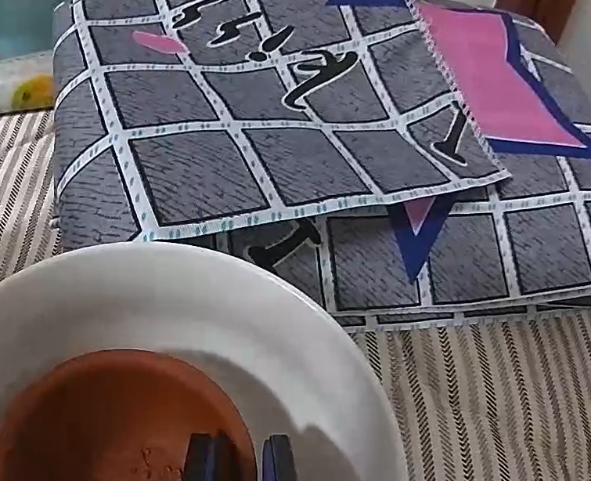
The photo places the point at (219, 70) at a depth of 7.5 in.
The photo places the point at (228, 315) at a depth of 4.8 in.
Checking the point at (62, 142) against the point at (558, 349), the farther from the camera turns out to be the point at (558, 349).
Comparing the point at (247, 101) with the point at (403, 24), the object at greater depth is the point at (403, 24).
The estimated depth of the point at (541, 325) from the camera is 7.7 in.
